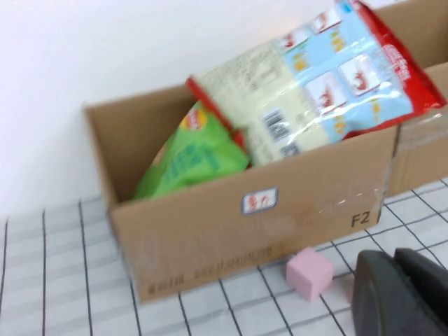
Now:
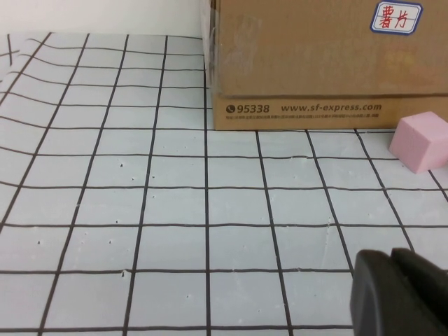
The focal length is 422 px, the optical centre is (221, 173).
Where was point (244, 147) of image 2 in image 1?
[171, 315]
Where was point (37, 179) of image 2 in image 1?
out of view
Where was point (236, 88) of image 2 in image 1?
[151, 276]
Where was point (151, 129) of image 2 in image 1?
[88, 322]
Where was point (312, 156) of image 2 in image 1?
[228, 308]
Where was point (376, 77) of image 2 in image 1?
[259, 235]
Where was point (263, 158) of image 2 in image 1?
[189, 325]
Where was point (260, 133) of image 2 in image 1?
[182, 294]
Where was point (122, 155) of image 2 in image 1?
out of view
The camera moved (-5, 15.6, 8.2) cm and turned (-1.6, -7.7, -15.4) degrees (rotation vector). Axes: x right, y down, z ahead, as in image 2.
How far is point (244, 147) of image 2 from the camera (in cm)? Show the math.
Match in image 1: (171, 315)
Lens distortion: small
Without the rotation = (171, 315) rotated by (1.6, 7.7, 15.4) degrees = (194, 290)
Disparity in y = 290 - 147 = 143 px
Pixels from centre = 290 - 173 = 117 px
Depth = (focal length · move down - pixels from centre · move ahead) / disparity = (422 · 15.6 - 117 · 8.2) / 143 = (6583.2 - 959.4) / 143 = 5623.8 / 143 = 39.3 cm
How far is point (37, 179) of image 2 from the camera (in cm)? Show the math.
Match in image 1: out of view, so can't triangulate
Estimated depth ≈ 35.0 cm
